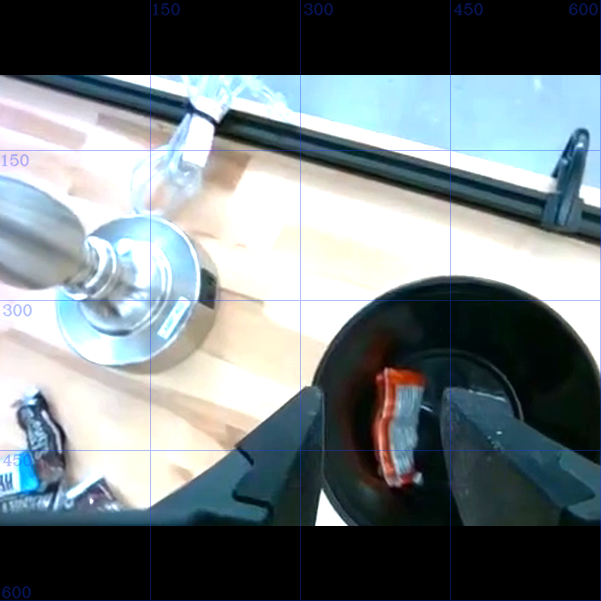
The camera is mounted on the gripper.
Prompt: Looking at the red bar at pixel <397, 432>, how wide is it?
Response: 0.032 m

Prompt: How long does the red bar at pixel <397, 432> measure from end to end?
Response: 0.082 m

